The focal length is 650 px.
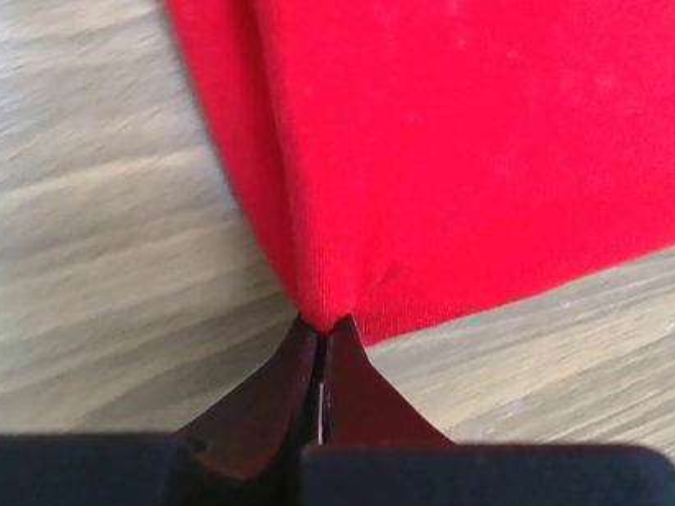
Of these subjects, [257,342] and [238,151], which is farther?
[257,342]

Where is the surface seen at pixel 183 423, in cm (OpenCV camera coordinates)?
(-3.6, 4.0, 15.3)

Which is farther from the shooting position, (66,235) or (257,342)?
(257,342)

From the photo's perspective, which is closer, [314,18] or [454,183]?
[314,18]

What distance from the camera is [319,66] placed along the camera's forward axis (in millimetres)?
128

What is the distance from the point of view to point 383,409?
88 millimetres

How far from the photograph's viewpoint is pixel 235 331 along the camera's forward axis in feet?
0.488

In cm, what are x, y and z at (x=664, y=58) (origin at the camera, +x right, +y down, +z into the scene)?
(8.1, -4.8, 15.6)

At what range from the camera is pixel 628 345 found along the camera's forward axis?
198mm

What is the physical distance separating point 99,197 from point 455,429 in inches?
4.60

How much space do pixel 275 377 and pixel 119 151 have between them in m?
0.056

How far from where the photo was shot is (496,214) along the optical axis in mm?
157

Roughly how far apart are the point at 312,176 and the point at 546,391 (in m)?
0.106

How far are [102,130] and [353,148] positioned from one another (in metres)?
0.050

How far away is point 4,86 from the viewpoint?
0.115 metres

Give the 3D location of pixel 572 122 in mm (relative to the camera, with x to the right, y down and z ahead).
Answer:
(57, -32, 154)

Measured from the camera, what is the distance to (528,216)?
160 millimetres

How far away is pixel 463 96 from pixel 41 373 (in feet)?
0.357

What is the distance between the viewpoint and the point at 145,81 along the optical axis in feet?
0.403

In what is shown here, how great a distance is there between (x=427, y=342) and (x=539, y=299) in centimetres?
3.5

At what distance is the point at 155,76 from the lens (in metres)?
0.123
